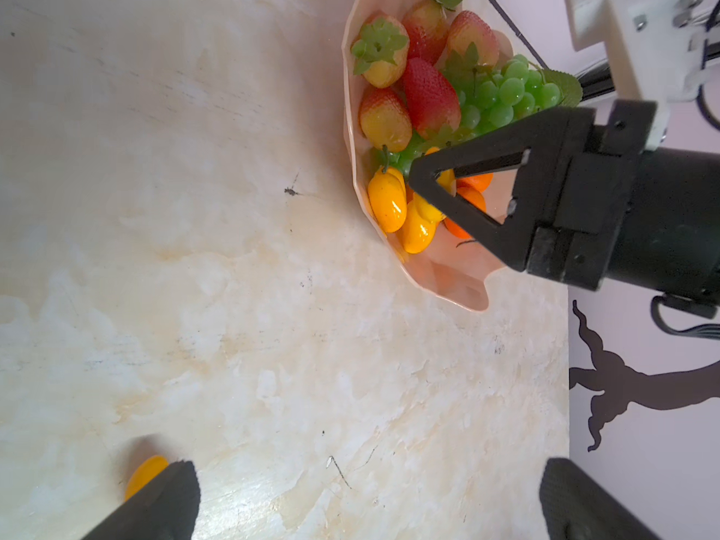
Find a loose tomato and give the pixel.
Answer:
[143,472]

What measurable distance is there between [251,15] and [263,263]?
5.68 inches

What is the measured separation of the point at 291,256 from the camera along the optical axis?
24.4 centimetres

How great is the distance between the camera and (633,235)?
0.483 feet

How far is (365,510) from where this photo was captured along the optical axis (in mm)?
282

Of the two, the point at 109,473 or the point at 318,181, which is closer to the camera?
the point at 109,473

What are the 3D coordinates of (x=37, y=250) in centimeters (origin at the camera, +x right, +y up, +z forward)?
(-13.6, 0.8, 15.5)

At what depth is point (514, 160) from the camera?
0.17 m

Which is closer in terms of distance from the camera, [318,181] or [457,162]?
[457,162]

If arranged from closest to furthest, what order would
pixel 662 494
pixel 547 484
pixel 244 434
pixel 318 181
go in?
pixel 547 484
pixel 244 434
pixel 318 181
pixel 662 494

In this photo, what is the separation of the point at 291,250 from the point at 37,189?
0.13 meters

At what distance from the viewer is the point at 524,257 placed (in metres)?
0.16

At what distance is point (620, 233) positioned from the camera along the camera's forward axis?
150 millimetres

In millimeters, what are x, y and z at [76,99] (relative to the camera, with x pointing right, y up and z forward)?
(-127, 72, 167)

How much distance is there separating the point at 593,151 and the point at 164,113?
203 millimetres

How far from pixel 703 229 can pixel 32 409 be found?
10.76 inches

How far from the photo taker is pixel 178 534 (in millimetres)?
89

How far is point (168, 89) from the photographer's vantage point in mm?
195
